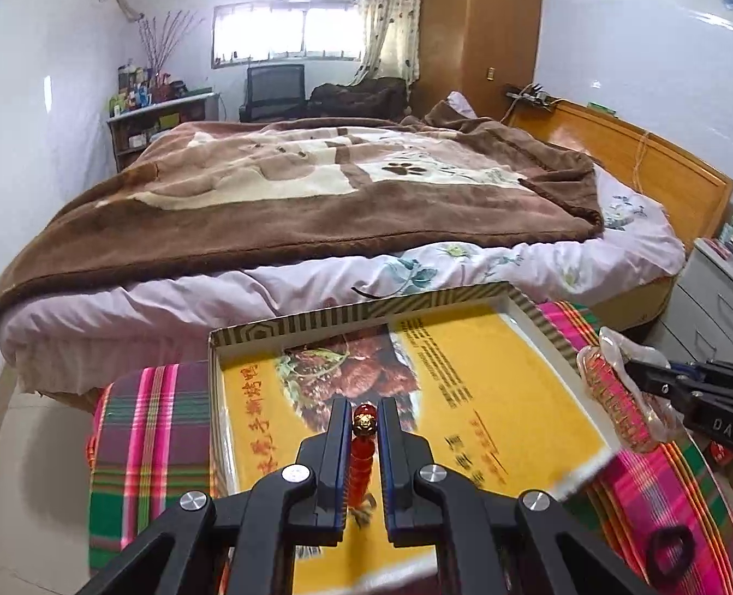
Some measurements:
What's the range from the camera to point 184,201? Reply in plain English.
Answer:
The z-distance from the camera to point 184,201 is 635 mm.
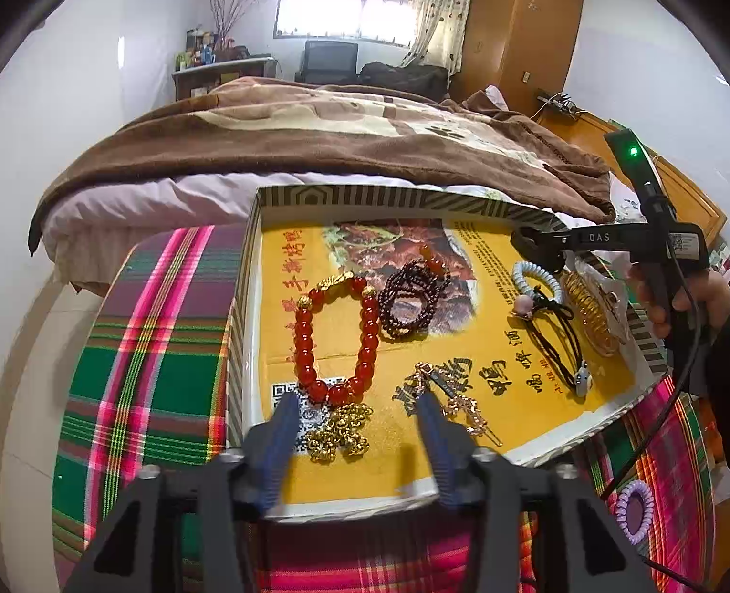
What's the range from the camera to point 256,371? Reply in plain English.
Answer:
The z-distance from the camera to point 256,371 is 145 mm.
